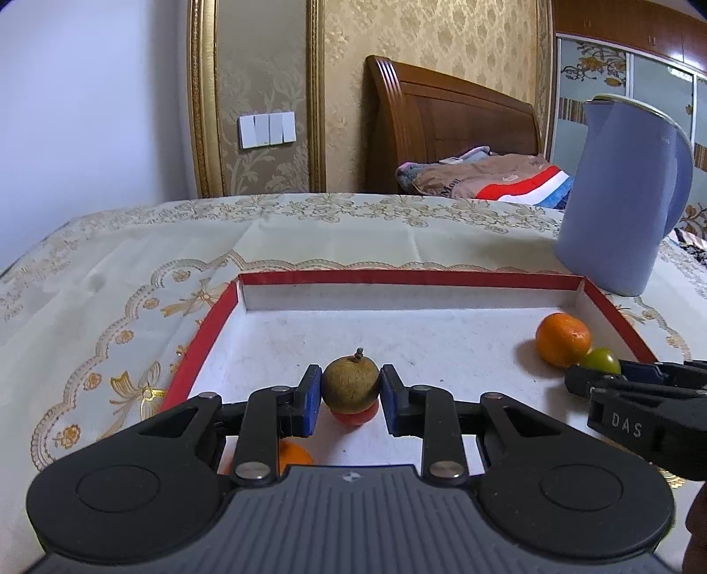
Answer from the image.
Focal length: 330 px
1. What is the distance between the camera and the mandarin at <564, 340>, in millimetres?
195 millimetres
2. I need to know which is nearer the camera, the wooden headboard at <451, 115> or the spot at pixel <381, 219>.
the spot at pixel <381, 219>
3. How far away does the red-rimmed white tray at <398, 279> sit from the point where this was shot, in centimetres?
25.9 centimetres
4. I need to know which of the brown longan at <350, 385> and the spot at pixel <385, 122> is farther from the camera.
the spot at pixel <385, 122>
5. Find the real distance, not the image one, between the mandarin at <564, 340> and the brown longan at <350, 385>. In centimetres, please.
16.0 centimetres
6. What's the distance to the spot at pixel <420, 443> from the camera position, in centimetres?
16.8 centimetres
